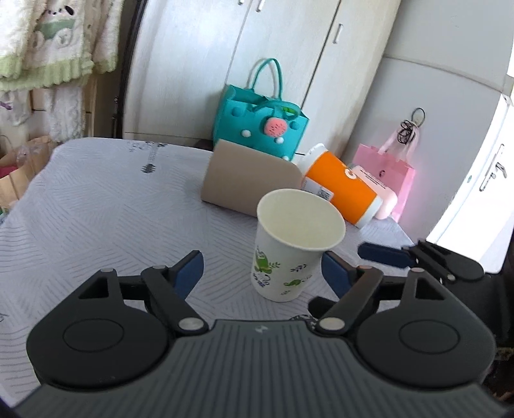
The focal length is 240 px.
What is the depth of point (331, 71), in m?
0.892
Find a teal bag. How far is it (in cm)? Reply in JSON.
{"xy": [266, 125], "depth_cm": 71.8}
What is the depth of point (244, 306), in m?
0.179
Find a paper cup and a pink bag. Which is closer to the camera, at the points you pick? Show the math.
Paper cup: at (298, 225), depth: about 19.1 cm
Pink bag: at (393, 170), depth: about 81.5 cm
Comparison: 19.1 < 81.5
Answer: paper cup
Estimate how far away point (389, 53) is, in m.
0.900
